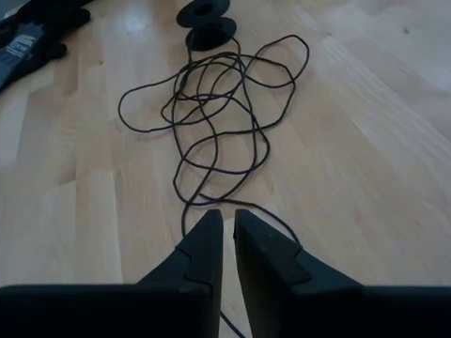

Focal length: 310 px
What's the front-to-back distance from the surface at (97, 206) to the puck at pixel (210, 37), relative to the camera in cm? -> 10.6 cm
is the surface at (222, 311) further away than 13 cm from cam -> yes
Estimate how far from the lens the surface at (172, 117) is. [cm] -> 31.9 cm
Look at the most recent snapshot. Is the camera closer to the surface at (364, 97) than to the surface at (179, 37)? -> yes
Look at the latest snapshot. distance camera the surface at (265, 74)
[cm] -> 32.1 cm
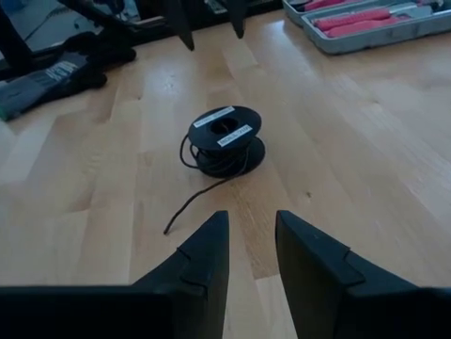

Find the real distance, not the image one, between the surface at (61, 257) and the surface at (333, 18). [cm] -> 47.4 cm
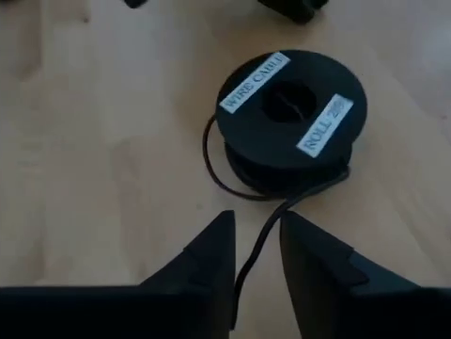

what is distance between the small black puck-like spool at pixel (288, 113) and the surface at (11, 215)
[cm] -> 16.1 cm
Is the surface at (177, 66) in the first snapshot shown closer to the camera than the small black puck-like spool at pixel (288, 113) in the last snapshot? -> no
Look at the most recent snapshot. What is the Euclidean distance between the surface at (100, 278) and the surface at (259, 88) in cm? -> 11.9 cm
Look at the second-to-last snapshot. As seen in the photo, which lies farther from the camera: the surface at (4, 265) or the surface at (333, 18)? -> the surface at (333, 18)
